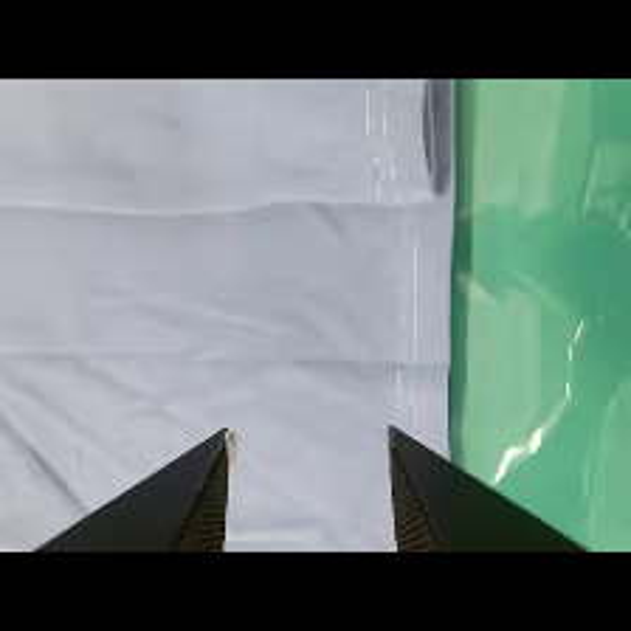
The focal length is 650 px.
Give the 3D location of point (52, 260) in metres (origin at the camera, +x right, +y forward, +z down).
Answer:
(-0.120, 0.351, -0.049)

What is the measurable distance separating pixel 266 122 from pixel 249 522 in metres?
0.209

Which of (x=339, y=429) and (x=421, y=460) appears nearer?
(x=421, y=460)

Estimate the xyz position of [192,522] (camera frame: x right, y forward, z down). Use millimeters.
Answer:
(-16, 130, 35)

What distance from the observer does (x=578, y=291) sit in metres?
0.261

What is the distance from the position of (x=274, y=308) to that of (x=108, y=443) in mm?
140

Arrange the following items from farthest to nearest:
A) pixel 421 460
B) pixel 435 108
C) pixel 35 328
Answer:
pixel 35 328
pixel 435 108
pixel 421 460

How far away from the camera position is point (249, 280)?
12.21 inches

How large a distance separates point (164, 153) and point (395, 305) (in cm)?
13.0

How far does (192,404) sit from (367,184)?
14.8cm

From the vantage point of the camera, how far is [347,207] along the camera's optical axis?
0.281 m

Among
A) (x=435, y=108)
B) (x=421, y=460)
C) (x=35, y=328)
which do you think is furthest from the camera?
(x=35, y=328)

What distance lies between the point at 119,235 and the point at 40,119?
0.225 ft

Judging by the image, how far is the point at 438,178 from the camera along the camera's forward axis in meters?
0.267

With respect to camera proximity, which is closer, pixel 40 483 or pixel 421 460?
pixel 421 460

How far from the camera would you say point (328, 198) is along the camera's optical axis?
0.929 ft

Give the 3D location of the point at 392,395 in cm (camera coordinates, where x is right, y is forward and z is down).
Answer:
(5.6, 30.3, 2.1)

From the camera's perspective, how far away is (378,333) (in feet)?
0.968

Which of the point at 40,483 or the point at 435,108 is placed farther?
the point at 40,483

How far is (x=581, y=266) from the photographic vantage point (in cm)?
25.8

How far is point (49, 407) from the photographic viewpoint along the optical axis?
1.271 feet

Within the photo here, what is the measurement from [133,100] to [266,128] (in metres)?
0.068

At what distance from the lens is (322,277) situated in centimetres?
29.6
